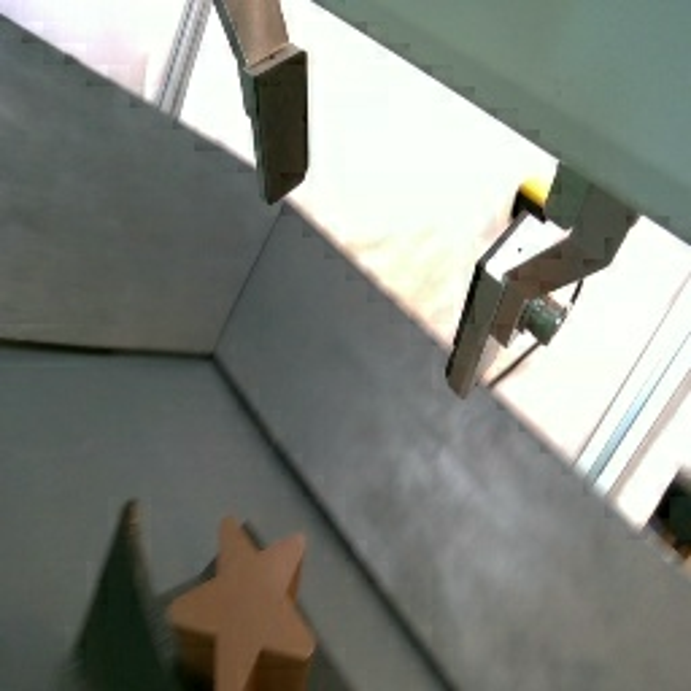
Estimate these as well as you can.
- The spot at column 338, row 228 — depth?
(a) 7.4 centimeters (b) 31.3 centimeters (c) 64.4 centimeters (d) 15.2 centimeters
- (c) 64.4 centimeters
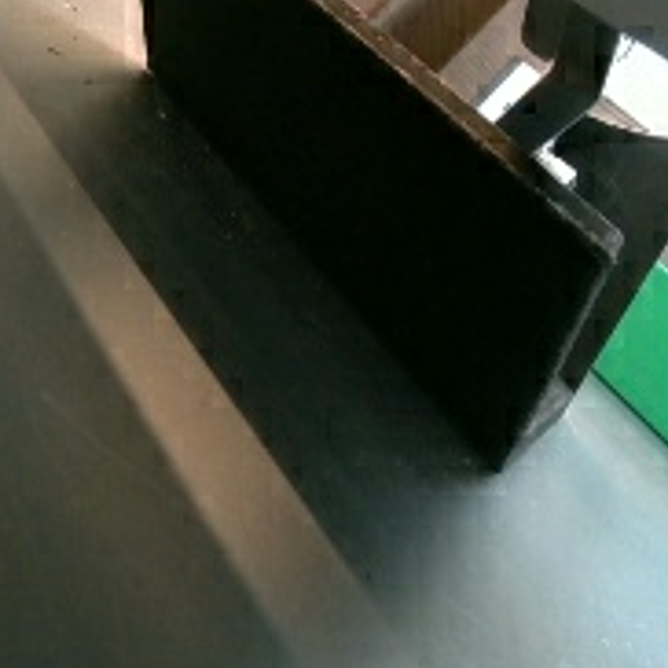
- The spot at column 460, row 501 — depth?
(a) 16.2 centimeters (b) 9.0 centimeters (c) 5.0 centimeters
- (b) 9.0 centimeters
